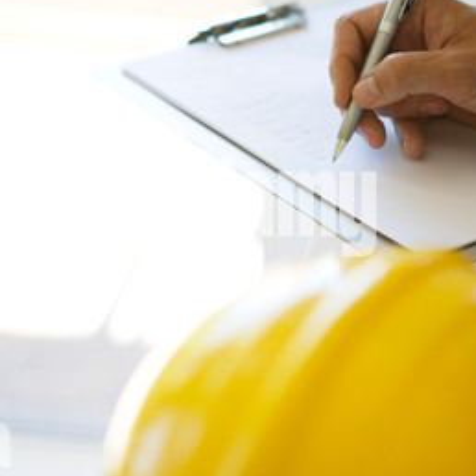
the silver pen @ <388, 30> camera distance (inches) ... 34.9
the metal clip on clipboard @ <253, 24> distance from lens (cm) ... 99.5
